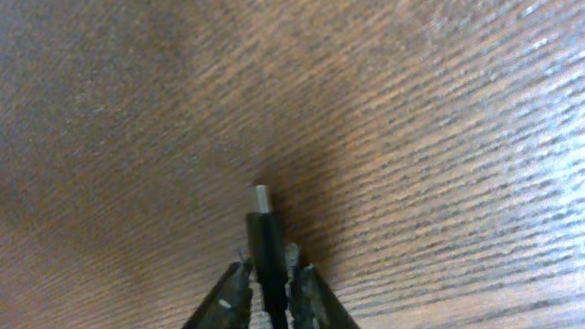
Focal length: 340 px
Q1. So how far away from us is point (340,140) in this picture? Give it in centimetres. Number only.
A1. 8.7

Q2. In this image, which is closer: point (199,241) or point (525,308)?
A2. point (525,308)

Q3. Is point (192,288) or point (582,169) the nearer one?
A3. point (582,169)

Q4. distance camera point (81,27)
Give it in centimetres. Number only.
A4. 9.7

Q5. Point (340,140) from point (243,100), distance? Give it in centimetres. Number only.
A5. 2.8

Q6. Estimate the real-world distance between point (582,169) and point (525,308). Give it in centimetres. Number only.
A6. 3.8

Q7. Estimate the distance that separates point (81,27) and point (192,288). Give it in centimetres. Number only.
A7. 9.2

